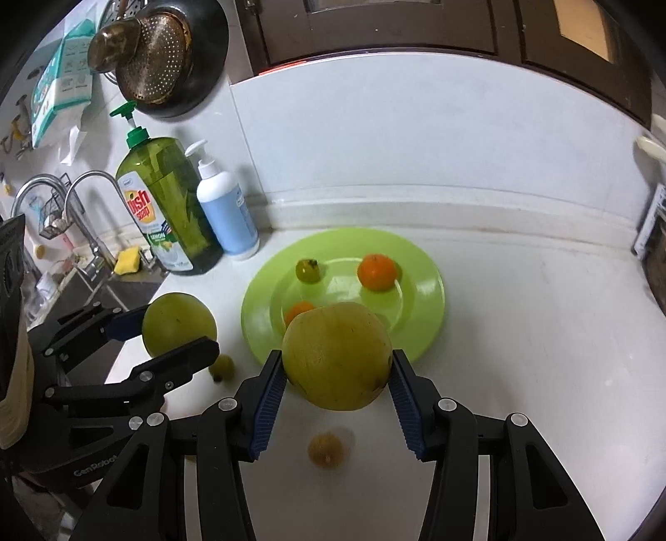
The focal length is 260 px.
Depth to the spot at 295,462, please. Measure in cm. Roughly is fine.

17 cm.

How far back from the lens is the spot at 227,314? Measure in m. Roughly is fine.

0.30 m.

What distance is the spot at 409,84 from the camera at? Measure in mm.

223 mm.

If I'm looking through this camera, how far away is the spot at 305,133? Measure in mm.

298 mm.

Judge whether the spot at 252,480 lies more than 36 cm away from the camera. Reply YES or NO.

NO.

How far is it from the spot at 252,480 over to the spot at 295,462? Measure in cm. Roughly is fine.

4 cm.

